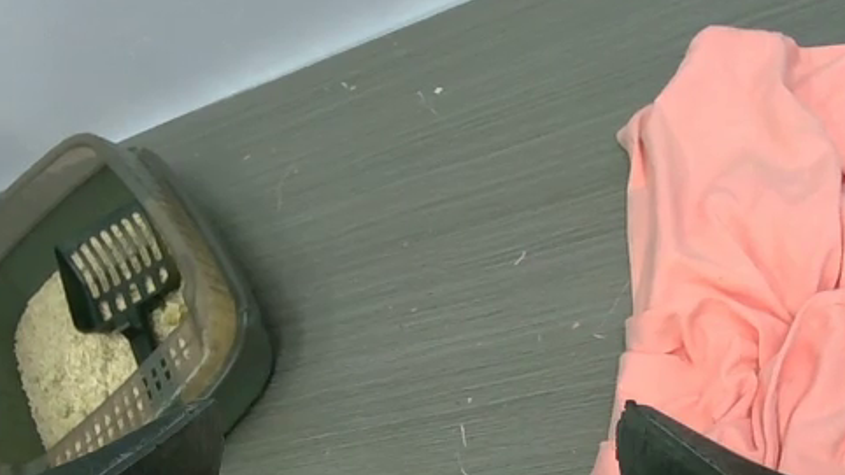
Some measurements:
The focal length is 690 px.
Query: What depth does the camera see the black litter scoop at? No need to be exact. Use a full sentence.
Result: The distance from the camera to the black litter scoop comes out to 639 mm.
